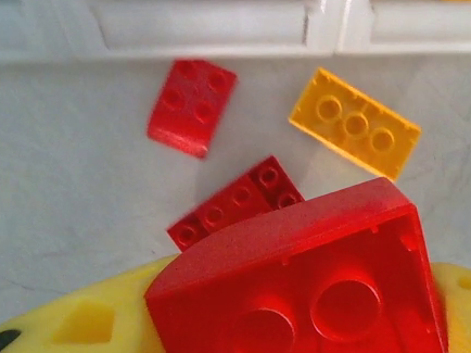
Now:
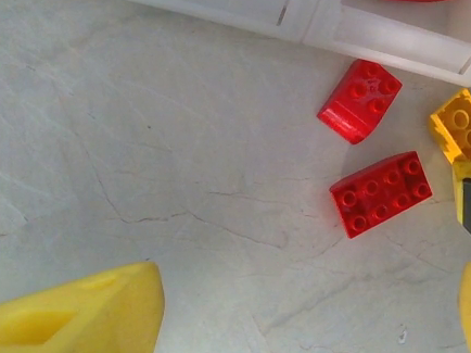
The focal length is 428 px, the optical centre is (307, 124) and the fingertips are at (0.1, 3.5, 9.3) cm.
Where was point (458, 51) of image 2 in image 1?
[285, 16]
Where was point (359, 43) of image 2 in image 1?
[150, 43]
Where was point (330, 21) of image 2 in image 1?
[86, 28]
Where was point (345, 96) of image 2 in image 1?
[162, 108]
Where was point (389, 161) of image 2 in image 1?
[237, 177]
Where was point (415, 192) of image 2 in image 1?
[278, 206]
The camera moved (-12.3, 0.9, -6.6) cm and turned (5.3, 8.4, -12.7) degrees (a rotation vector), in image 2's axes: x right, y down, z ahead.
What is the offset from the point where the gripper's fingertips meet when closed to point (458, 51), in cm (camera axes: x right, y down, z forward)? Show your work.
In image 1: (285, 16)
Lens distortion: small
Without the rotation = (285, 16) rotated by (-5.3, -8.4, 12.7) degrees = (243, 47)
Disparity in x = 243 - 458 = -215 px
Pixels from centre = 243 - 307 = -64 px
Depth = (focal length * move right - pixels from centre * move ahead) / disparity = (428 * (-12.3) - (-64) * (-6.6)) / (-215) = (-5264.4 - 422.4) / (-215) = -5686.8 / (-215) = 26.5 cm
Right of the camera = (x - centre x) * depth / focal length = (458 - 307) * 26.5 / 428 = 9.3 cm
Down from the camera = (y - centre y) * depth / focal length = (51 - 124) * 26.5 / 428 = -4.5 cm
From the fingertips = (right, down, depth) - fingertips = (9.3, -4.5, 26.5) - (0.1, 3.5, 9.3) = (9.2, -8.0, 17.2) cm
Between the fingers? no
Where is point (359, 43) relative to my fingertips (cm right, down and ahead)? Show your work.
In image 1: (150, 43)
Lens distortion: small
Without the rotation = (150, 43) rotated by (-5.3, -8.4, 12.7) degrees = (97, 38)
Disparity in x = 97 - 359 = -262 px
Pixels from centre = 97 - 307 = -210 px
Depth = (focal length * move right - pixels from centre * move ahead) / disparity = (428 * (-12.3) - (-210) * (-6.6)) / (-262) = (-5264.4 - 1386) / (-262) = -6650.4 / (-262) = 25.4 cm
Right of the camera = (x - centre x) * depth / focal length = (359 - 307) * 25.4 / 428 = 3.1 cm
Down from the camera = (y - centre y) * depth / focal length = (43 - 124) * 25.4 / 428 = -4.8 cm
From the fingertips = (right, down, depth) - fingertips = (3.1, -4.8, 25.4) - (0.1, 3.5, 9.3) = (3.0, -8.3, 16.1) cm
Between the fingers? no
